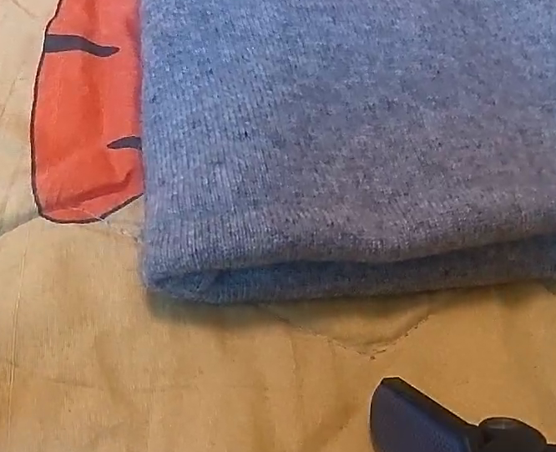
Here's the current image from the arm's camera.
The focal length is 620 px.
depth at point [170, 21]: 192 mm
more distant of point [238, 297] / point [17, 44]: point [17, 44]
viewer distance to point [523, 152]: 192 mm
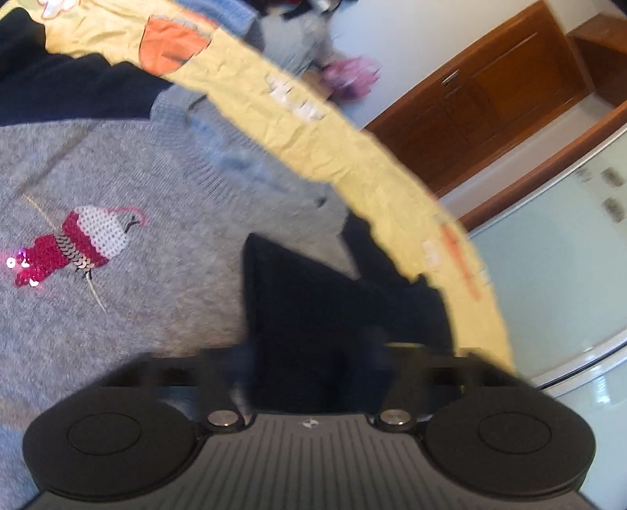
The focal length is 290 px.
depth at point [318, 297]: 185 mm
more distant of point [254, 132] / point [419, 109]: point [419, 109]
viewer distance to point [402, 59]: 1602 mm
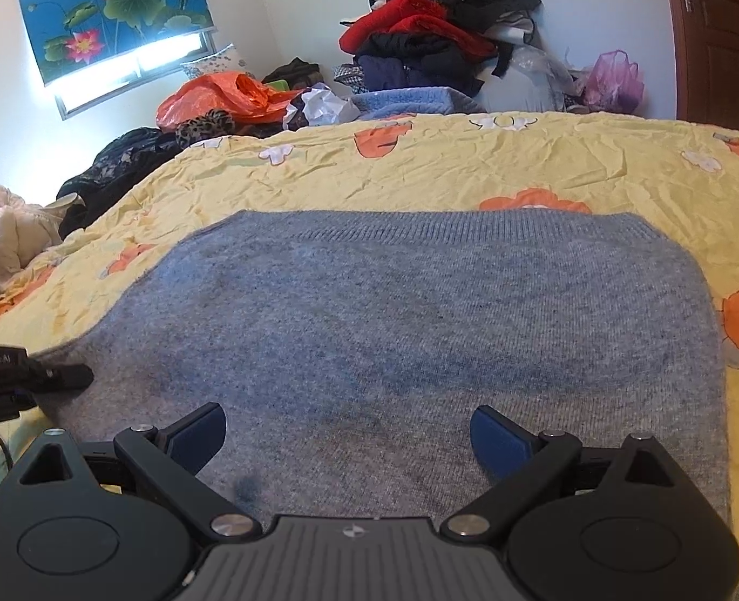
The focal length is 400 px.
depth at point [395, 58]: 1472 mm
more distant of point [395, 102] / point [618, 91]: point [618, 91]
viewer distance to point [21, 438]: 207 mm
